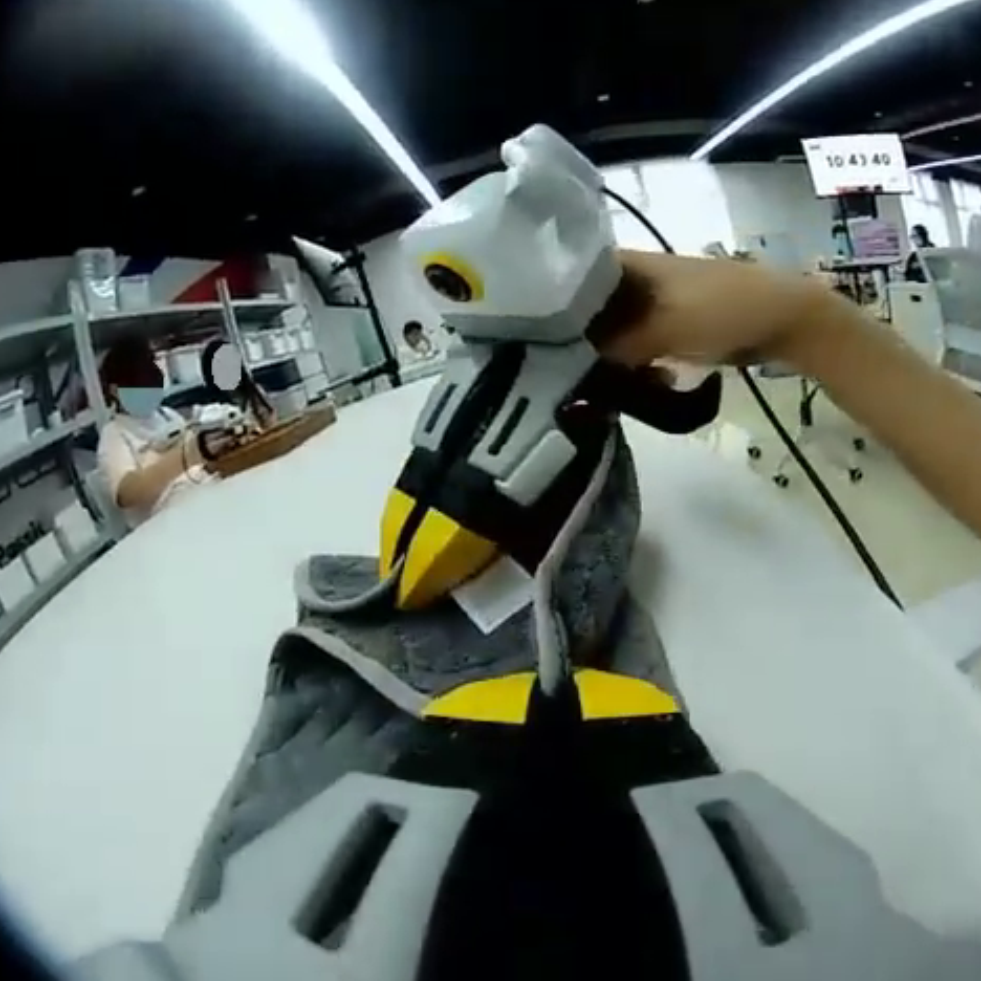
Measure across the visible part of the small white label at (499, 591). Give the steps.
Actual span: about 2.9 cm
Edges: (467, 615), (525, 573)
Apparent span = sqrt((525 - 467)^2 + (615 - 573)^2) = 72 px
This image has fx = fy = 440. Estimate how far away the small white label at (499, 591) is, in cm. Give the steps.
Distance = focal length * actual span / apparent span = 440 * 2.9 / 72 = 17.7 cm
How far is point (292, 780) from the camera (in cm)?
11.1
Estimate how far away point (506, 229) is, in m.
0.137
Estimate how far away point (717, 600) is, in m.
0.168
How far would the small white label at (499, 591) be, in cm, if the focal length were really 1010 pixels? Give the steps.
Distance = focal length * actual span / apparent span = 1010 * 2.9 / 72 = 40.7 cm
